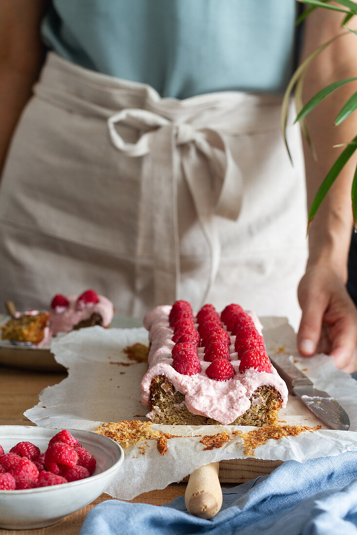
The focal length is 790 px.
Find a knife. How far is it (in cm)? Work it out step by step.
Position in the image: (310, 394)
Edge pixels: (269, 357), (347, 429)
Size in pixels = √((347 − 269)² + (429 − 357)²) = 106 px
True size ≈ 7.5 cm
Distance from the camera = focal length × true size ÷ size in pixels = 790 × 7.5 ÷ 106 = 55.9 cm
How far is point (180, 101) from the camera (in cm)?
79.7
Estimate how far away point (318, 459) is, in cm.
47.2
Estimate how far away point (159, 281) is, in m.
0.81
